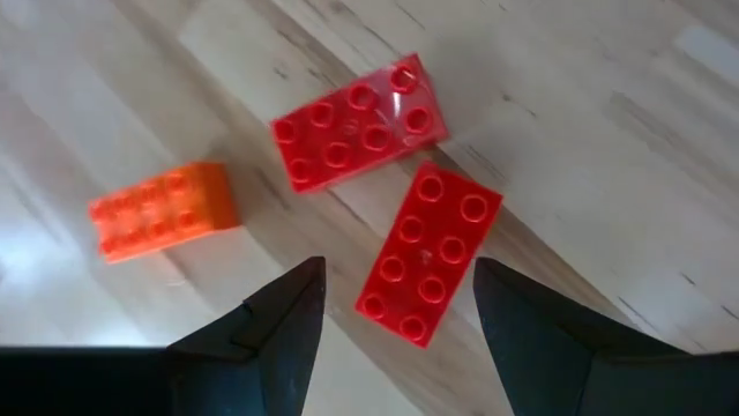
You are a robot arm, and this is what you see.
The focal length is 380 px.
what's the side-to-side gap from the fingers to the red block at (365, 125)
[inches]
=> left by 0.5 in
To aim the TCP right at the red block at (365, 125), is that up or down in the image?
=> up
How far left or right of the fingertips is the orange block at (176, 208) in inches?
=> left by 3.8 in
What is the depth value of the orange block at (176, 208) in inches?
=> 6.4 in
